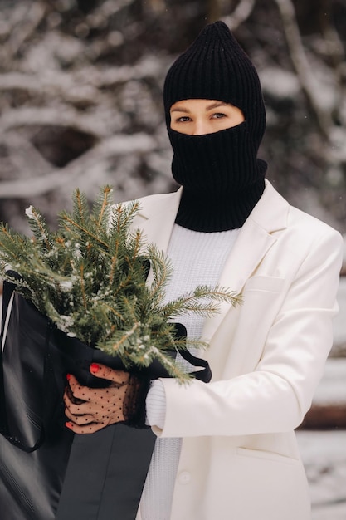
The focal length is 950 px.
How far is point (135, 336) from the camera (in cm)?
153.7
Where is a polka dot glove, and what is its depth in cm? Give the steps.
Location: (105, 401)
Edge pixels: (65, 409), (147, 392)
Size in the image = √((147 − 65)² + (409 − 392)²) = 84 px
Physical size ≈ 14.1 cm
Depth = focal length × physical size / size in the image = 950 × 14.1 / 84 = 159.5 cm
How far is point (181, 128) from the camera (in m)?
1.91
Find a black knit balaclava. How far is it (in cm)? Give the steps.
Location: (221, 151)
Edge pixels: (215, 23), (218, 229)
Size in the image = √((218 − 215)² + (229 − 23)²) = 206 px
Physical size ≈ 40.9 cm
Depth = focal length × physical size / size in the image = 950 × 40.9 / 206 = 188.6 cm
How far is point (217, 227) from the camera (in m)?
1.91
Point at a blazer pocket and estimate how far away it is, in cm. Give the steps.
Location: (265, 284)
Edge pixels: (245, 284), (284, 282)
Size in the image = √((284 − 245)² + (284 − 282)²) = 39 px
Physical size ≈ 7.2 cm
Depth = focal length × physical size / size in the image = 950 × 7.2 / 39 = 175.4 cm
